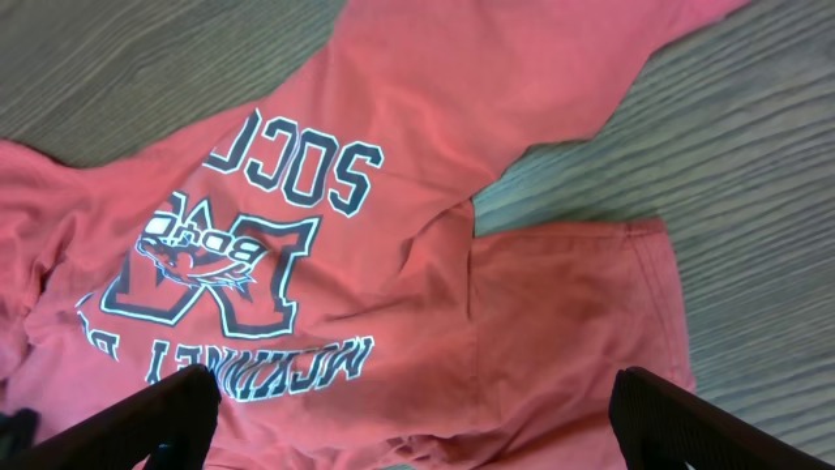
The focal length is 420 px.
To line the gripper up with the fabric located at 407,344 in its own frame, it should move 0.005m left and 0.121m down.
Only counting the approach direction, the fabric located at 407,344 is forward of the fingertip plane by 0.164m.
